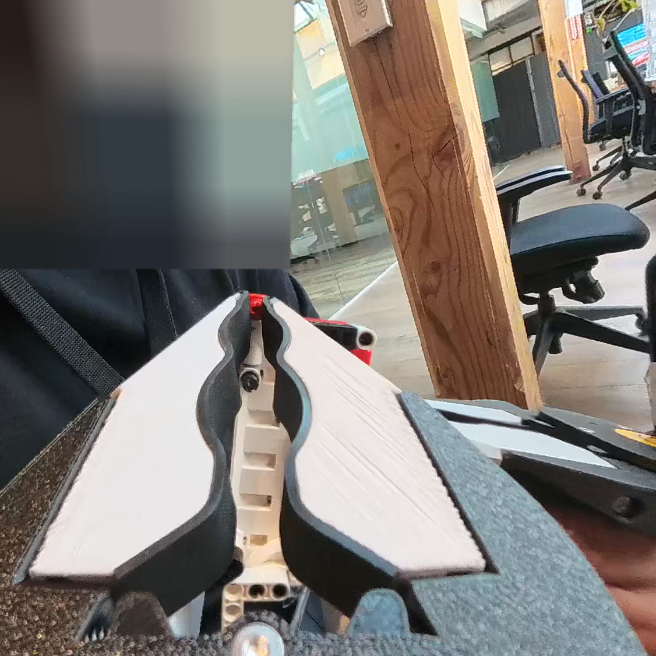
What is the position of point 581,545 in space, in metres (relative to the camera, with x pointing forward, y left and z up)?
(0.169, -0.083, -0.074)

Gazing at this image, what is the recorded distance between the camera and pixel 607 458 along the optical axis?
0.584 feet

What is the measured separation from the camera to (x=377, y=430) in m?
0.09

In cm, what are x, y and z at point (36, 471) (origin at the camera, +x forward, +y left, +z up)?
(7.1, 4.9, -2.4)

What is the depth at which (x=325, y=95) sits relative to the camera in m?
4.52

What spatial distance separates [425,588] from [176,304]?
249 mm

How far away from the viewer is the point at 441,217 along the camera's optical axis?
94.5 cm

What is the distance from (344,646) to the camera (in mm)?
51

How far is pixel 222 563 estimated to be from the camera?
2.76 inches

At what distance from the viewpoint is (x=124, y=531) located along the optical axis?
2.49 inches

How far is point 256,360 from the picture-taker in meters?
0.14

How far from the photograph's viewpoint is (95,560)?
59 mm

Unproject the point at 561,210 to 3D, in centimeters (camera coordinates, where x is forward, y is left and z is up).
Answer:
(168.0, -73.2, 37.6)
